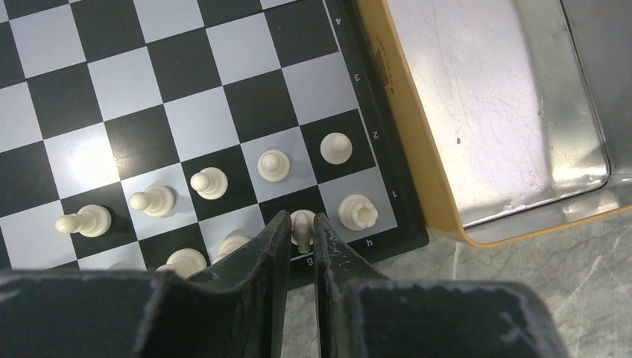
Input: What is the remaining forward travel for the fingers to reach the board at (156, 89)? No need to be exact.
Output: 6 cm
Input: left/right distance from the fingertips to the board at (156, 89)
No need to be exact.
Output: left 8 cm
